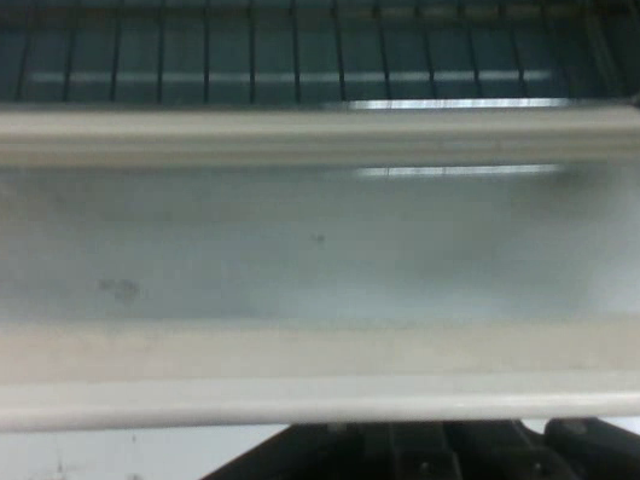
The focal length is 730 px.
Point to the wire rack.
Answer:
[274, 41]

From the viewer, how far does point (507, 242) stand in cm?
36.7

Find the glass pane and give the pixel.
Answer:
(298, 249)

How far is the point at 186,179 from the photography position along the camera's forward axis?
1.232 ft

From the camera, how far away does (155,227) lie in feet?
1.194

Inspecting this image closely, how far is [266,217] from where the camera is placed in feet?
1.209

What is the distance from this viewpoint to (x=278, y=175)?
378 millimetres
